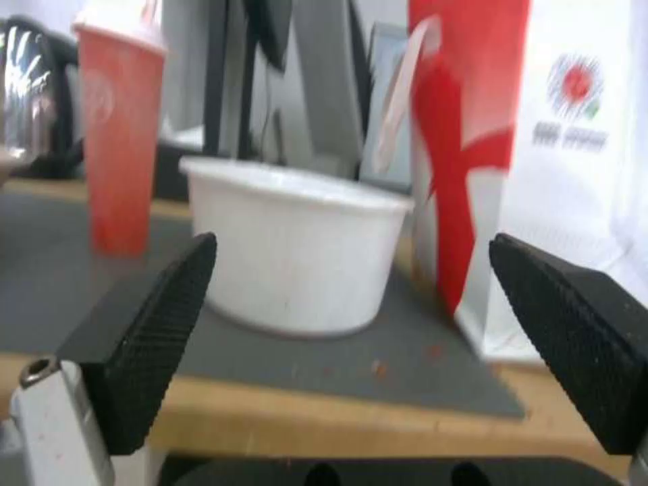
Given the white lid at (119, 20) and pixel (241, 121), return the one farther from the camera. pixel (241, 121)
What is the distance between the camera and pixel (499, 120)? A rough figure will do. It's roughly 0.30 m from the lens.
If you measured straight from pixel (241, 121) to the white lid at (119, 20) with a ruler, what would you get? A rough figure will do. Straight line: 1.08 m.
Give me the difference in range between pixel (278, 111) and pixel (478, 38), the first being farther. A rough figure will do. 2.58 m more distance.
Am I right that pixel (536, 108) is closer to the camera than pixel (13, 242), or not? yes
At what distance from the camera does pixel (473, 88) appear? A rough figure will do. Around 0.32 m.
